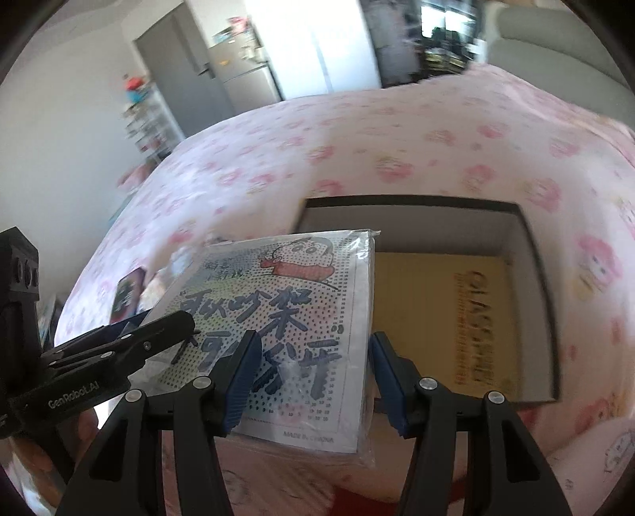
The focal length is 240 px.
[request] Taking the plastic-wrapped cartoon board @ (x=285, y=330) as the reference, how far behind it is point (x=249, y=217) in depth? Roughly is fine. Spell it out.
[reply] fifteen inches
[request] Taking point (x=404, y=460) as the reference, how far behind it is point (x=243, y=107) in depth? Roughly is fine. Spell it out.
[reply] sixty-two inches
[request] Taking point (x=137, y=335) as the reference, how far behind it is point (x=475, y=171) in depth? Roughly is fine. Spell it out.
[reply] eleven inches
[request] Taking point (x=300, y=304) as the reference, how far behind it is point (x=465, y=110) in depth? Roughly is fine. Spell it out.
[reply] thirteen inches
